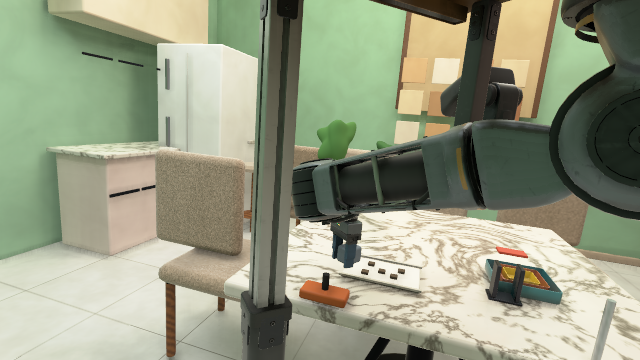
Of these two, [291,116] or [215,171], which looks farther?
[215,171]

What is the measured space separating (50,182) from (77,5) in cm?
141.4

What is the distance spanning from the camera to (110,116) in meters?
3.12

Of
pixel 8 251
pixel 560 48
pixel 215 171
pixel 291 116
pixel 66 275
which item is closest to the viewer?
pixel 291 116

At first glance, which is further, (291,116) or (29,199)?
(29,199)

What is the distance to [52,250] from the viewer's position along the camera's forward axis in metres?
2.65

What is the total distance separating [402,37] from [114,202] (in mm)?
3373

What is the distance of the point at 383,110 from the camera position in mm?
3938

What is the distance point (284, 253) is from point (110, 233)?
2.74 meters

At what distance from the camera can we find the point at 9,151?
2.40 metres

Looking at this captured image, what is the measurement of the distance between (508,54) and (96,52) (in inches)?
156.55

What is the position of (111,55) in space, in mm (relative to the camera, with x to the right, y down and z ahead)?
(-1962, -1172, 3054)

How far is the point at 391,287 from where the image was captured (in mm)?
978

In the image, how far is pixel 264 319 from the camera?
1.303 ft

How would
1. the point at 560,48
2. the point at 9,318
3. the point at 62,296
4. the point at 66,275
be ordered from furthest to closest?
the point at 560,48, the point at 66,275, the point at 62,296, the point at 9,318

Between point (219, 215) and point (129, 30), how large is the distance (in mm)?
2262

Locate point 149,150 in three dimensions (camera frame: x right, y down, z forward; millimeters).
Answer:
(-1491, -258, 2837)

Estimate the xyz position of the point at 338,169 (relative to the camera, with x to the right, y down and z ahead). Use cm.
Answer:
(2.8, -1.6, 49.3)

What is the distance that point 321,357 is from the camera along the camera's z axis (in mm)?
1699

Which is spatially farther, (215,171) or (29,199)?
(29,199)

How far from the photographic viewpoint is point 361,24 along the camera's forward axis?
386.3 cm

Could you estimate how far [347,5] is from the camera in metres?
3.88

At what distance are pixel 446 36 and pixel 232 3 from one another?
2.78 metres
